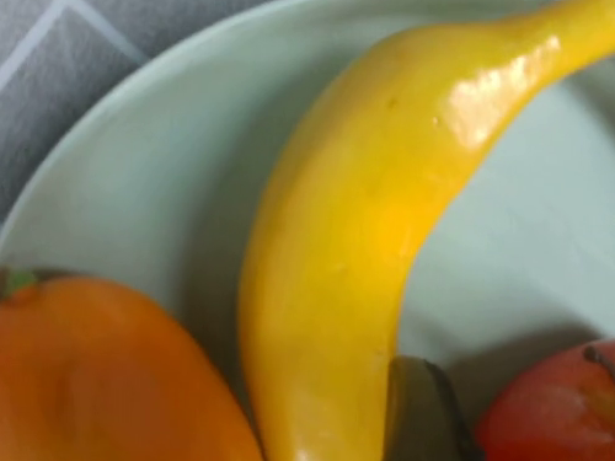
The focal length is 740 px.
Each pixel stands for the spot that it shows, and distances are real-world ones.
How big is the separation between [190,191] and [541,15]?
0.279 feet

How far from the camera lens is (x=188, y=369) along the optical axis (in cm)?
15.4

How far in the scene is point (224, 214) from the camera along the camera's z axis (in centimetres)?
17.9

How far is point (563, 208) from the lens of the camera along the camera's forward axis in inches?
7.52

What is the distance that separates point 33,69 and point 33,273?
4.7 cm

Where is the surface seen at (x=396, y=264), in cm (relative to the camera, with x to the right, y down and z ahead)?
(1.7, 0.7, 14.5)

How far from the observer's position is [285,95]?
0.170 m

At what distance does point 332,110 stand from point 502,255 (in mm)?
72

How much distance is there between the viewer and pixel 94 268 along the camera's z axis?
17.7cm

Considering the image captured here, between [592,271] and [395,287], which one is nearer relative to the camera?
[395,287]

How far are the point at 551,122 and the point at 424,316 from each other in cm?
5.7

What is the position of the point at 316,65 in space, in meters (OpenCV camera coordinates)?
(0.002, -0.037, 0.168)

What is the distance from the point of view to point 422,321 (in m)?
0.194

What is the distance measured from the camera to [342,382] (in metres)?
0.149

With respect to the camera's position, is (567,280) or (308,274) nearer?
(308,274)

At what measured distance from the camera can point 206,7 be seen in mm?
170

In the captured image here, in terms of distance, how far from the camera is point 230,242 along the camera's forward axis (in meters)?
0.181

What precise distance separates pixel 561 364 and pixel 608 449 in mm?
33

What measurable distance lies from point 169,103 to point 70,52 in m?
0.026

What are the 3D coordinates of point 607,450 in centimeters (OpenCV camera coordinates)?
(5.7, 4.2, 14.4)
